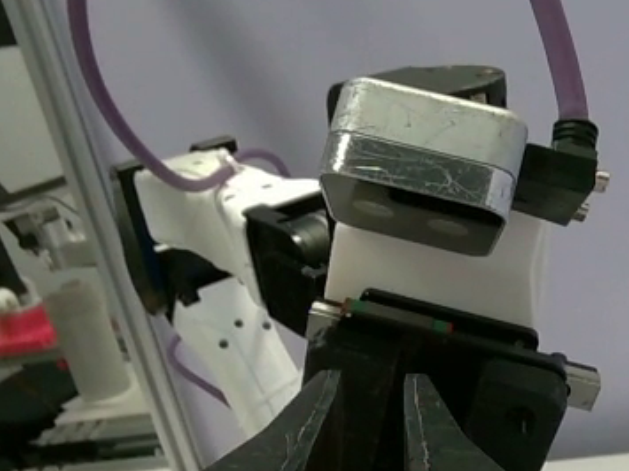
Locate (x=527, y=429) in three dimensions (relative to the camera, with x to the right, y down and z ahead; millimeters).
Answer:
(52, 47, 161)

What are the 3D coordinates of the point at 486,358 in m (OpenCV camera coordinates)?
(0.042, 0.030, 0.166)

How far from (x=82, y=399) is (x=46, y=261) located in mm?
264

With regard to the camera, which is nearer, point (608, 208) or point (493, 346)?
point (493, 346)

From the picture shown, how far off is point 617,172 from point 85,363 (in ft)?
2.80

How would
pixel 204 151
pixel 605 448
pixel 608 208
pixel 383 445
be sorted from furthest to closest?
pixel 605 448
pixel 608 208
pixel 204 151
pixel 383 445

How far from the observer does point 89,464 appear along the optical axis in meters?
0.94

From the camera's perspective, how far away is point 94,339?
1129 millimetres

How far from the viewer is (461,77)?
0.24 m

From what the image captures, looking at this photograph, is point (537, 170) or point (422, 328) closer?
point (537, 170)

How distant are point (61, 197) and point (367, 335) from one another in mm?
881

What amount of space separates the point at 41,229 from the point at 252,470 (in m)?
0.98

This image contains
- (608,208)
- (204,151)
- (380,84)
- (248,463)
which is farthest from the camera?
(608,208)

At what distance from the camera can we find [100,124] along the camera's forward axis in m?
0.75

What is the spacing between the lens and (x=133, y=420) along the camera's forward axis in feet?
3.42

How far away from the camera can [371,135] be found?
14.6 cm

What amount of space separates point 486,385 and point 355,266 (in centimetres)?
4.8

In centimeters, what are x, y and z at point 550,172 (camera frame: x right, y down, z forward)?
(5.2, -1.4, 15.1)

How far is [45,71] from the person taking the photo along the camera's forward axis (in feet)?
2.43

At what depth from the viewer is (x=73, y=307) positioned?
1114 millimetres

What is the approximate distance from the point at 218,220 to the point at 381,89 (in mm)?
262

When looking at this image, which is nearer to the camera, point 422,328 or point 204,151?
point 422,328

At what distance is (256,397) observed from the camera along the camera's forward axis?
0.50 meters
